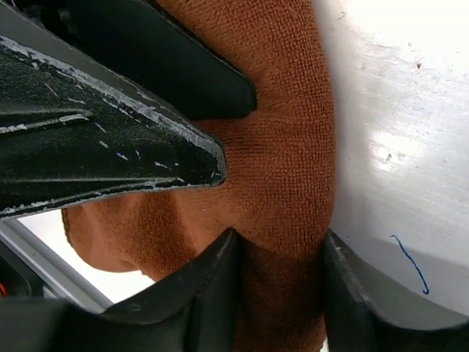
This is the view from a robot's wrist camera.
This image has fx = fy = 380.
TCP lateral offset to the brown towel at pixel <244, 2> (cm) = left: 1.1
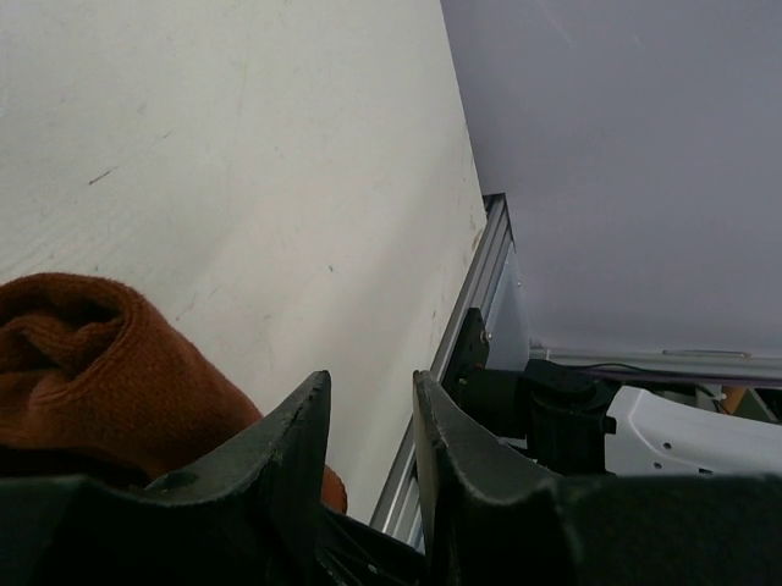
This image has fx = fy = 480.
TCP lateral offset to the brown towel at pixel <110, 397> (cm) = left: 5.9
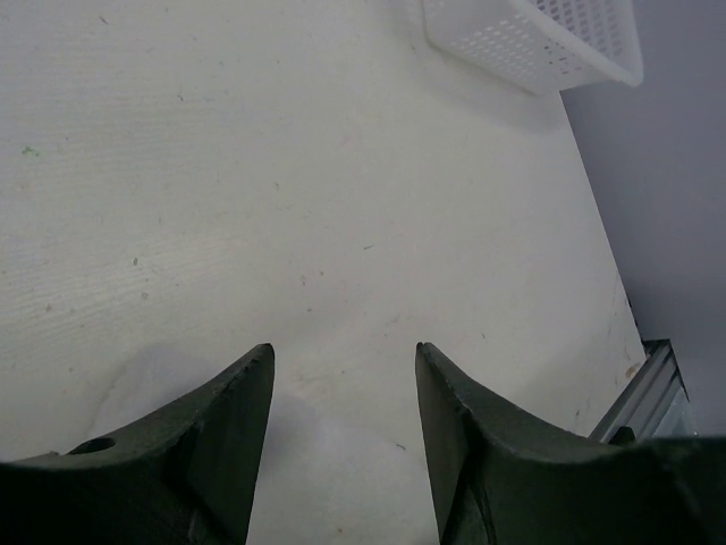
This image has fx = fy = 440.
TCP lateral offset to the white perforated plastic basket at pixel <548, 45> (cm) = right: 16.7
